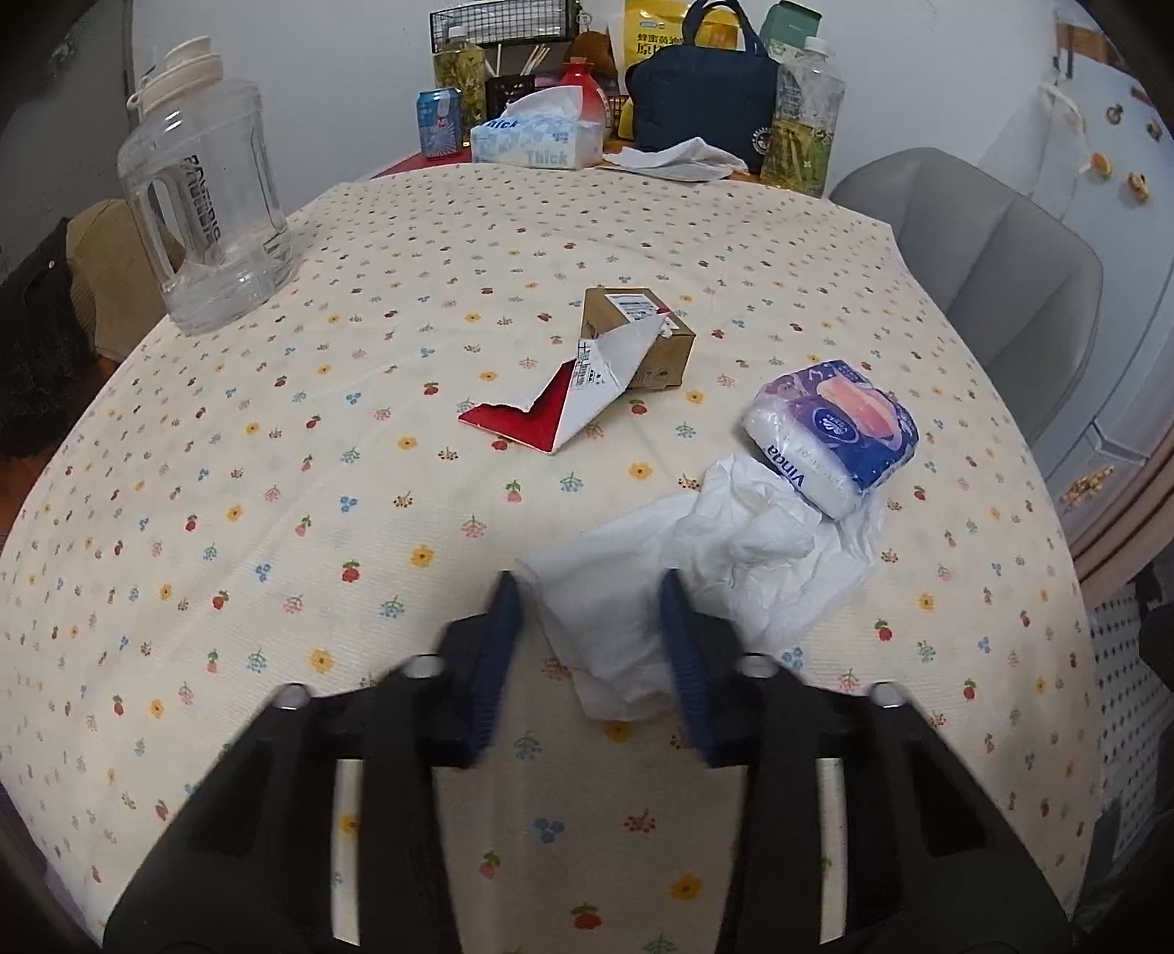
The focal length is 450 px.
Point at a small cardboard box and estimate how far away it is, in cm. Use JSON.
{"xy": [609, 310], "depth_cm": 17.5}
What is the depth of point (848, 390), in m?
0.162
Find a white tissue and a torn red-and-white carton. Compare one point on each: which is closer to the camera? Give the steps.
White tissue: at (756, 555), depth ≈ 12.8 cm
Torn red-and-white carton: at (544, 419), depth ≈ 16.6 cm
Comparison: 12.8 < 16.6
Closer: white tissue
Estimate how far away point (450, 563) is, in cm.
13.4
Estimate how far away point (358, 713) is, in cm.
6.8
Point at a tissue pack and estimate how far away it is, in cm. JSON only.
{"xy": [825, 428], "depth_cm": 14.5}
